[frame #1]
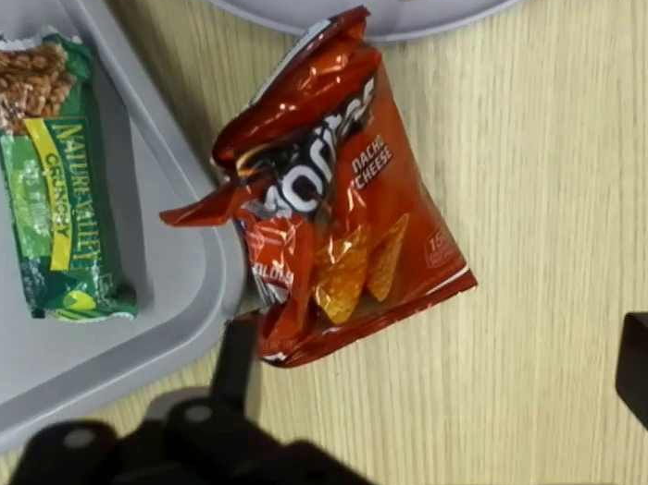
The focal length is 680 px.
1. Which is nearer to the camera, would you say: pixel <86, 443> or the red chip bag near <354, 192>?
Pixel <86, 443>.
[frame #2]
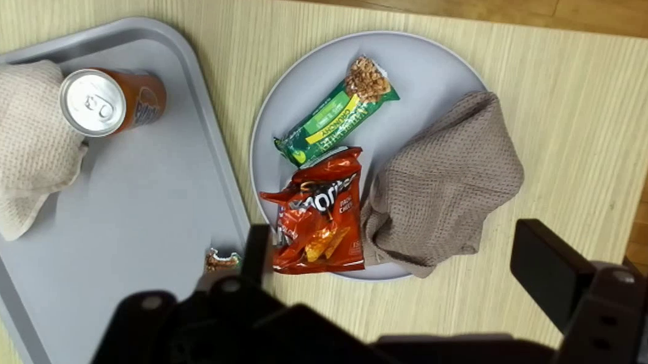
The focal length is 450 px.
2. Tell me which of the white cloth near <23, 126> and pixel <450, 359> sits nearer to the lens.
Pixel <450, 359>.
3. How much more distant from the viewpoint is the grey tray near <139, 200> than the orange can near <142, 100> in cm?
9.2 centimetres.
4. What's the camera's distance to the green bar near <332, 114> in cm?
44.1 centimetres.
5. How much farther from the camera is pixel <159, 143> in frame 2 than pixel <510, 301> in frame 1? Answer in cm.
12.7 centimetres.
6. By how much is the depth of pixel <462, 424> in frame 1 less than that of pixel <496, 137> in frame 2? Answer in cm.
5.6 centimetres.
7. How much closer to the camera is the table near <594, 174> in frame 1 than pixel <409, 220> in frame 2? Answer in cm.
10.1 centimetres.
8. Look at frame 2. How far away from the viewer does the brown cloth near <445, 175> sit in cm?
43.0 centimetres.
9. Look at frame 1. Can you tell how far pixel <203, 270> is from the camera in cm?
32.6 centimetres.
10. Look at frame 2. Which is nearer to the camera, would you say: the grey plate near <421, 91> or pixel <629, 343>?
Pixel <629, 343>.
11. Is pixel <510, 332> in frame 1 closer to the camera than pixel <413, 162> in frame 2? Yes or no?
Yes.
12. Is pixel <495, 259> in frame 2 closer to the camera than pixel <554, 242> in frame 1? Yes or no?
No.
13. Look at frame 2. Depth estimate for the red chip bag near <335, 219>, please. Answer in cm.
43.5 centimetres.
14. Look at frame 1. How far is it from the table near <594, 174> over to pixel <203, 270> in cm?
19.1 centimetres.
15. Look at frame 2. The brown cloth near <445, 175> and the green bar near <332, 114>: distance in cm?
12.4 centimetres.
